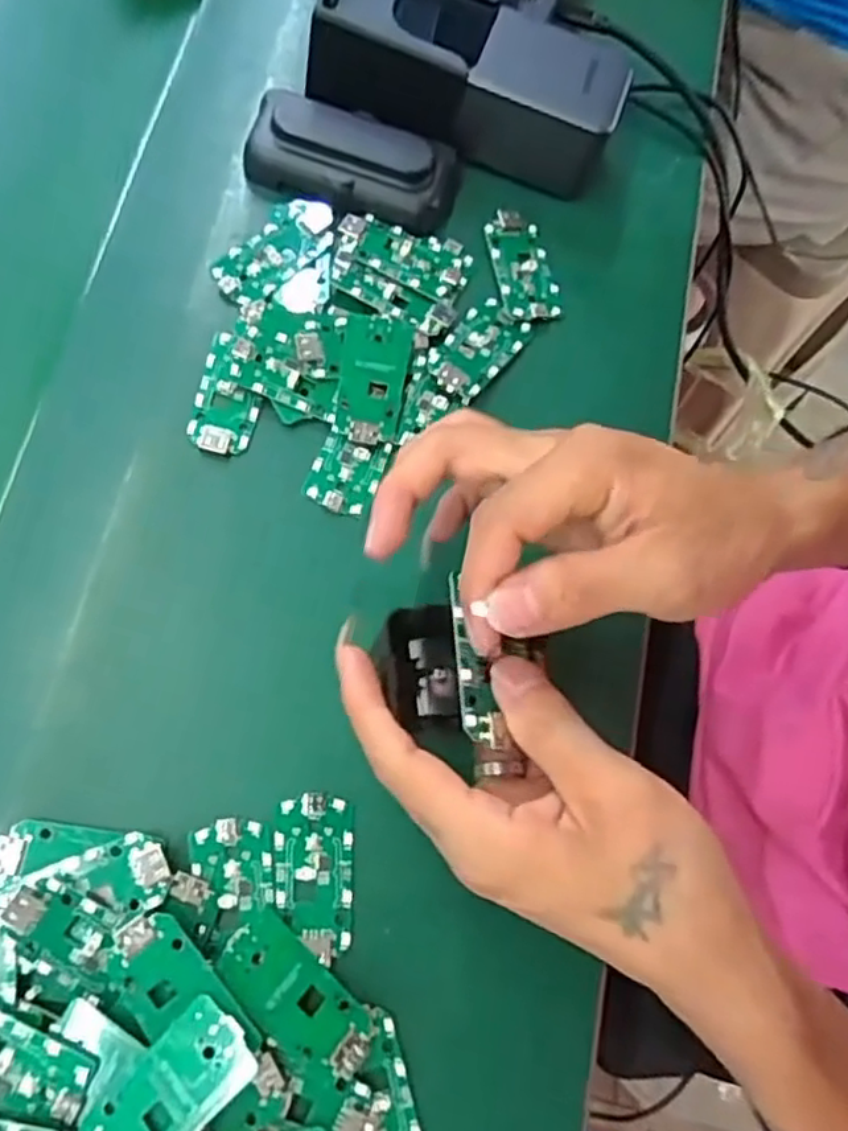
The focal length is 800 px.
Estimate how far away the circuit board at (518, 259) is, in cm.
41.1
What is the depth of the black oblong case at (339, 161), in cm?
40.9
